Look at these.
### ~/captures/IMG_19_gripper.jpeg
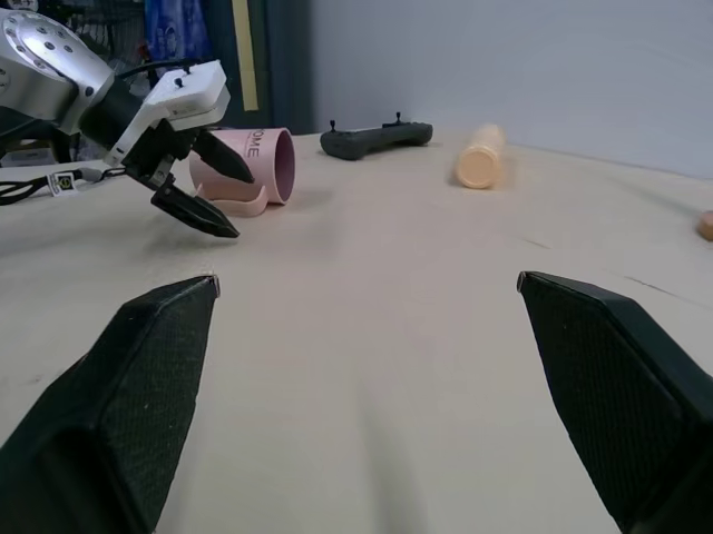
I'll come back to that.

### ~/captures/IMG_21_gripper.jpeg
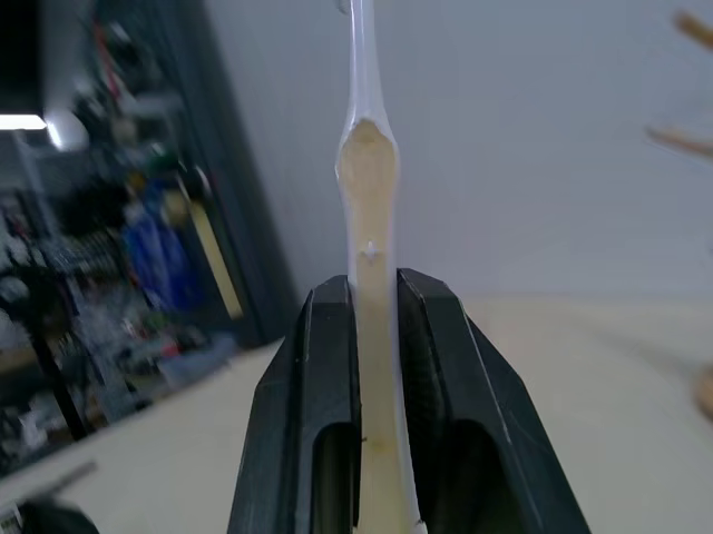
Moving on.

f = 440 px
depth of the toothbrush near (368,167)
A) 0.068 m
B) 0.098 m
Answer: B
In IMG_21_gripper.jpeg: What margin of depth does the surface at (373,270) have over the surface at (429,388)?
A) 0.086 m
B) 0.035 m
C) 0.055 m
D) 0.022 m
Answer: D
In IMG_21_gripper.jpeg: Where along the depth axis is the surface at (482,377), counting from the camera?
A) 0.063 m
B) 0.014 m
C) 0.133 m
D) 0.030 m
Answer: A
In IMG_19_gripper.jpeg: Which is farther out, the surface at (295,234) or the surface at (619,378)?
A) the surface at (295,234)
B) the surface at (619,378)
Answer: A
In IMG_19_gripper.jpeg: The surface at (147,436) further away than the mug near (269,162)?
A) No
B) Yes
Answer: A
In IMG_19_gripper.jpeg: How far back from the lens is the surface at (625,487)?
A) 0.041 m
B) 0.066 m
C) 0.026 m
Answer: B
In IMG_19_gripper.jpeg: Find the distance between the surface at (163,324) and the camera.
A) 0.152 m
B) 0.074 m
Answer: B
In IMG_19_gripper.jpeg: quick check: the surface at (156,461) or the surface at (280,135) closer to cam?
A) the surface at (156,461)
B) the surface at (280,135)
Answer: A
